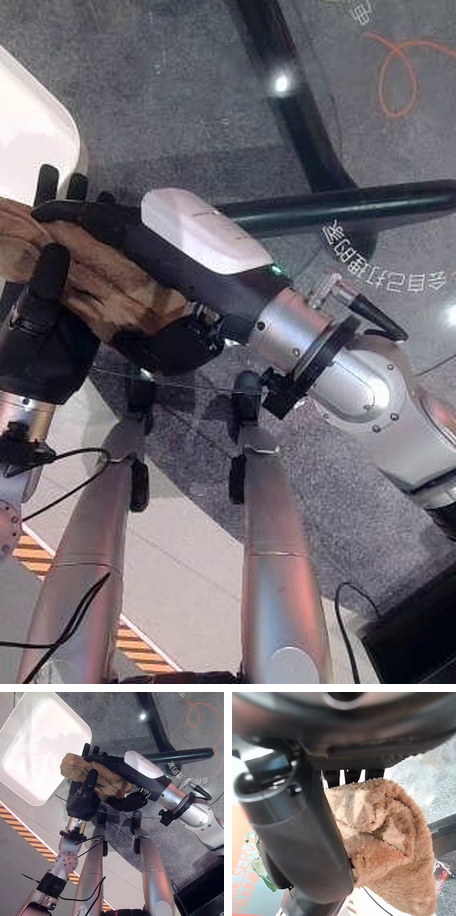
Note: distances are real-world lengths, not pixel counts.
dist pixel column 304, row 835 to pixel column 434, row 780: 0.79 meters
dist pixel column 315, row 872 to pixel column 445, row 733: 0.09 meters
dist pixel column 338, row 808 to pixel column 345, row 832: 0.02 meters
